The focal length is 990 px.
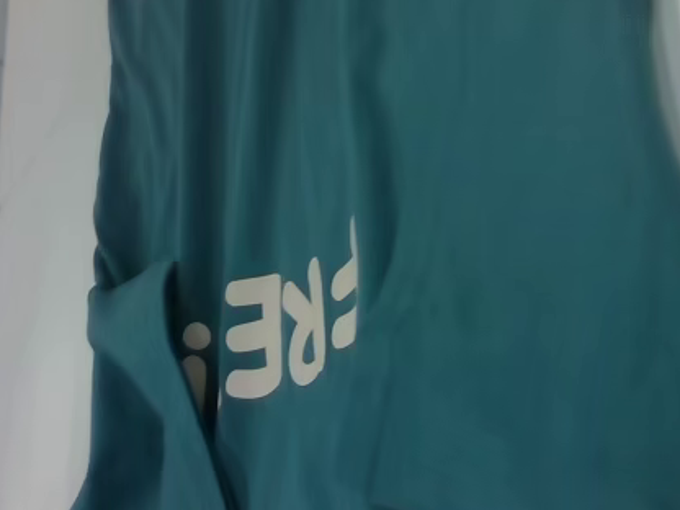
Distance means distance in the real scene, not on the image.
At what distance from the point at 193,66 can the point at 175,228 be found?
0.296 feet

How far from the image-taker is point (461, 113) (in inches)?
13.03

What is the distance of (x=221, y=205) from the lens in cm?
50.1

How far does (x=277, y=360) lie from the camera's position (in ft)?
1.389

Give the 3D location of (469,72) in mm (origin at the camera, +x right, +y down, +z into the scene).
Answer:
(43, -61, 332)

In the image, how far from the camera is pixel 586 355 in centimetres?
26.0

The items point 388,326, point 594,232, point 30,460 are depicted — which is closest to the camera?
point 594,232

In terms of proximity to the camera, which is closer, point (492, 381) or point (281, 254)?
point (492, 381)

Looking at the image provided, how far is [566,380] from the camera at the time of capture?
0.867ft

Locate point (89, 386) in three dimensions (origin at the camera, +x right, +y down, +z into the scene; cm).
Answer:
(-16.8, 8.9, 68.4)

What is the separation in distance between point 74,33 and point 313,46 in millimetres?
481

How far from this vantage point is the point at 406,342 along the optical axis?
1.084 feet

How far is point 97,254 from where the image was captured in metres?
0.612

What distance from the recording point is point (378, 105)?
14.89 inches

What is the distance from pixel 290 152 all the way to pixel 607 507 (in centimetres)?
24.6

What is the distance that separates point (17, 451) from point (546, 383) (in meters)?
0.646

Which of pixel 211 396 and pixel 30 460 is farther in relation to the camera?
pixel 30 460

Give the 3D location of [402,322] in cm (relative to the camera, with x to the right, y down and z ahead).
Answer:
(2.1, 2.3, 33.4)

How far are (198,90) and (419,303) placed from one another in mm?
258

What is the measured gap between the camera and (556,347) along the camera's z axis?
0.270 metres

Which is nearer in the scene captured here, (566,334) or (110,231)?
(566,334)

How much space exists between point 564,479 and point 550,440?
0.012 meters

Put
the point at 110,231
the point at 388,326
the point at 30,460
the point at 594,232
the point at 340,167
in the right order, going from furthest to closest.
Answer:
the point at 30,460
the point at 110,231
the point at 340,167
the point at 388,326
the point at 594,232
